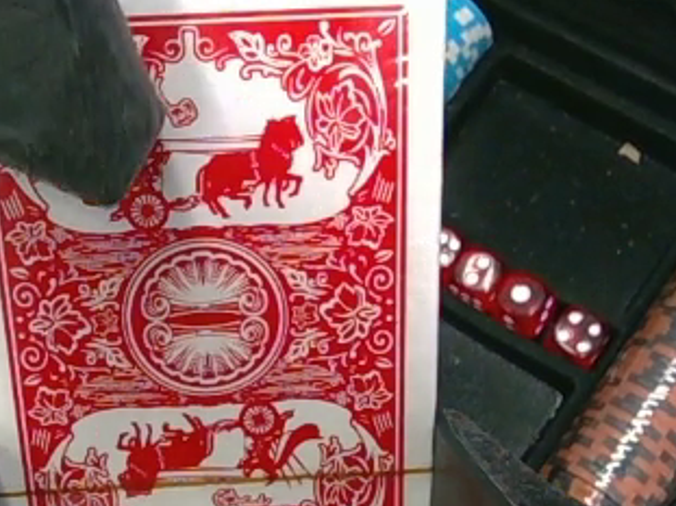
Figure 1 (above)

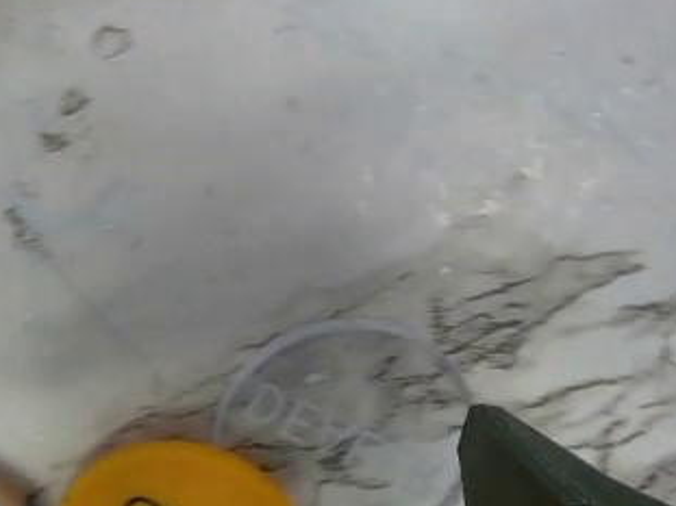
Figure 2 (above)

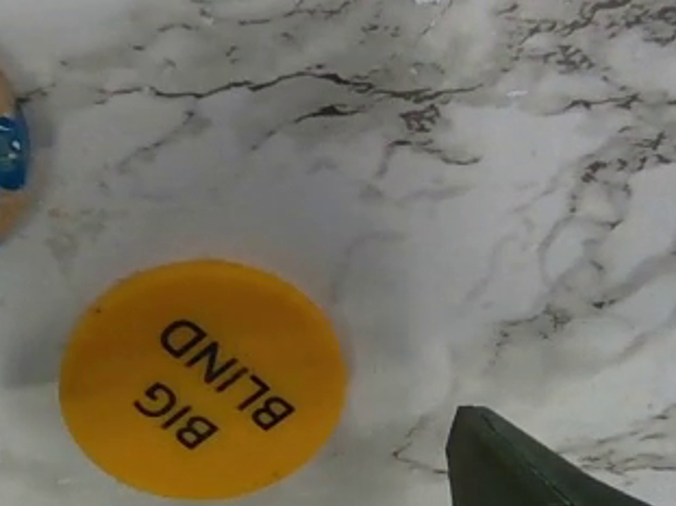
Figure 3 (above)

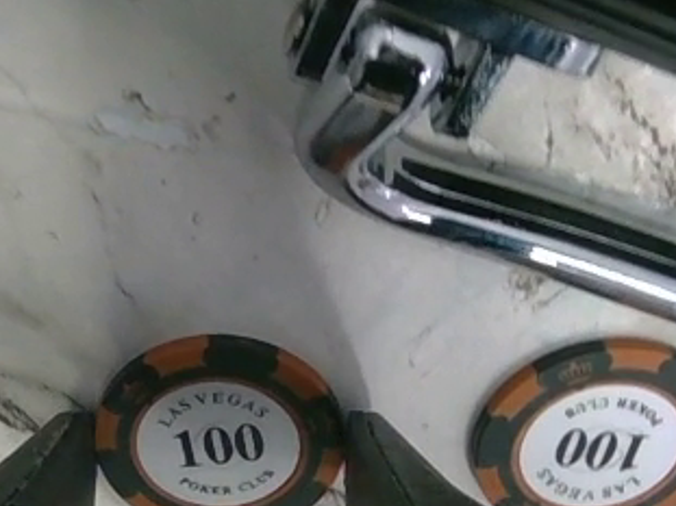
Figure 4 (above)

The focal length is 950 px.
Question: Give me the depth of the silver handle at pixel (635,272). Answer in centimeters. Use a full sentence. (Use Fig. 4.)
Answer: Measured from the camera, the silver handle at pixel (635,272) is 12.8 cm away.

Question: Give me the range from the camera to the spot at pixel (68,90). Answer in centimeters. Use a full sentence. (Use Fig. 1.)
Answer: The spot at pixel (68,90) sits 10.0 cm from the camera.

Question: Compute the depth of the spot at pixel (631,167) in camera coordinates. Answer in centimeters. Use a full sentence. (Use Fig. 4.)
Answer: The camera's distance to the spot at pixel (631,167) comes out to 13.0 cm.

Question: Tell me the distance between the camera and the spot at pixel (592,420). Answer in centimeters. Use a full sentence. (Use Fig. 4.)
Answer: The spot at pixel (592,420) is at a depth of 15.0 cm.

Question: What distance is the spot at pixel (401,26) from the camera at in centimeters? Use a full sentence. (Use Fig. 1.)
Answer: The distance between the lens and the spot at pixel (401,26) is 12.0 cm.

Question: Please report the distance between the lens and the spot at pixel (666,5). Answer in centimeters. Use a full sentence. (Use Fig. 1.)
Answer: The distance from the camera to the spot at pixel (666,5) is 36.2 cm.

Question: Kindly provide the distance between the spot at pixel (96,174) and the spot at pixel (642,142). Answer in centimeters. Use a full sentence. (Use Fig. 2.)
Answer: From the spot at pixel (96,174) to the spot at pixel (642,142) it is 9.5 cm.

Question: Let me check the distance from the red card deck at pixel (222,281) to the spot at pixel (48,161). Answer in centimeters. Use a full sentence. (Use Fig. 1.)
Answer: The straight-line distance between the red card deck at pixel (222,281) and the spot at pixel (48,161) is 3.2 cm.

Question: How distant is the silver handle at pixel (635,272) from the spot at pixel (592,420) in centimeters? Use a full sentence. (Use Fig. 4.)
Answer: The distance of the spot at pixel (592,420) from the silver handle at pixel (635,272) is about 3.2 cm.

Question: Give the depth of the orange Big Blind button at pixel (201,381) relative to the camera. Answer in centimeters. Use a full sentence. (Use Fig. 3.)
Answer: Measured from the camera, the orange Big Blind button at pixel (201,381) is 15.8 cm away.

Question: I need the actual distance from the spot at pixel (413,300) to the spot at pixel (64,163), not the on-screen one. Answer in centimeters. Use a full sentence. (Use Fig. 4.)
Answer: In the real scene, the spot at pixel (413,300) and the spot at pixel (64,163) are separated by 5.3 cm, point to point.

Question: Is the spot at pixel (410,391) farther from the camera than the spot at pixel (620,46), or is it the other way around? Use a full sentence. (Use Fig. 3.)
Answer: Checking the spot at pixel (410,391) against the spot at pixel (620,46), the farther from the camera turns out to be the spot at pixel (410,391).

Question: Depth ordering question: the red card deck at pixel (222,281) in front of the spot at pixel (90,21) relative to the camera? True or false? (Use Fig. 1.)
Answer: false

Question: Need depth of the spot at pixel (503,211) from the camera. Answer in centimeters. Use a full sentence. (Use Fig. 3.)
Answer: The camera sees the spot at pixel (503,211) at a depth of 15.5 cm.

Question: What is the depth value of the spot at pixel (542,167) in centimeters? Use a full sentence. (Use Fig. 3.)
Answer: The camera sees the spot at pixel (542,167) at a depth of 15.2 cm.

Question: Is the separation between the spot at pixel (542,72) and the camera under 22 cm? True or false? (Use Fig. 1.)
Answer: false

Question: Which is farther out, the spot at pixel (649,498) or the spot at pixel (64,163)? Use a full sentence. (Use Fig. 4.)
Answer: Of the spot at pixel (649,498) and the spot at pixel (64,163), the camera is farther from the spot at pixel (649,498).

